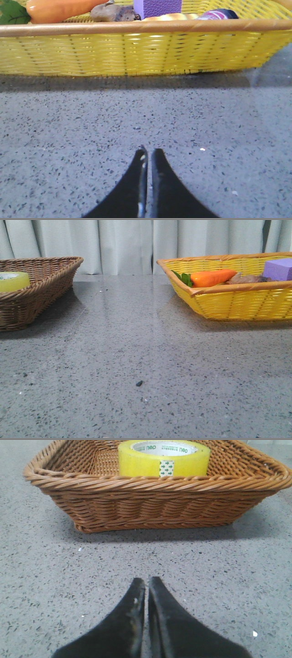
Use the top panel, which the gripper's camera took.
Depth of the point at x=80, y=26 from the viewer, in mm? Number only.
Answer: 186
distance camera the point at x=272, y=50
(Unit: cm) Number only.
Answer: 22.6
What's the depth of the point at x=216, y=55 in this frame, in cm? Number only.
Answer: 22.6
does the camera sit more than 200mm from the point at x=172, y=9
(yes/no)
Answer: Yes.
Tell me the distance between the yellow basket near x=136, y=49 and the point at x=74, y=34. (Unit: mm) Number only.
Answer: 56
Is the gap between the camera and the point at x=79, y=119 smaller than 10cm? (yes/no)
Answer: No.
